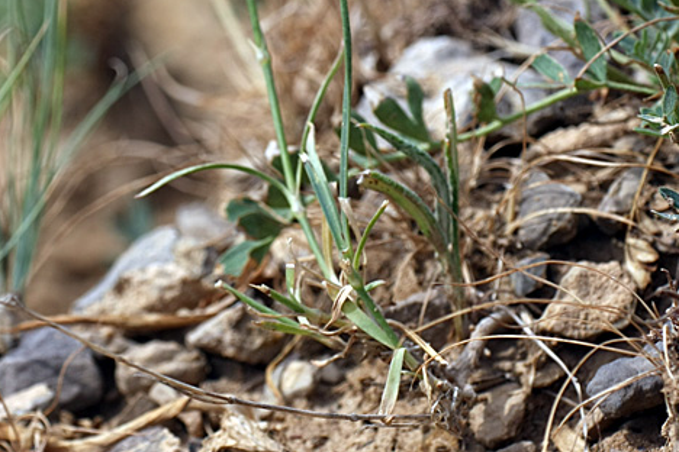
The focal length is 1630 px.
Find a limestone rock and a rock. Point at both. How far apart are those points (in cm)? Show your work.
Limestone rock: at (50, 370), depth ≈ 46.3 cm
Rock: at (437, 80), depth ≈ 49.2 cm
Difference across the image ≈ 14.0 cm
Depth difference = 49.2 − 46.3 = 2.9 cm
Straight-line distance = √(difference across the image² + depth difference²) = √(14.0² + 2.9²) = 14.3 cm
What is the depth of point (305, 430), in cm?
42.9
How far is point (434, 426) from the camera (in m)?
0.408
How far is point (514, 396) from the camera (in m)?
0.412
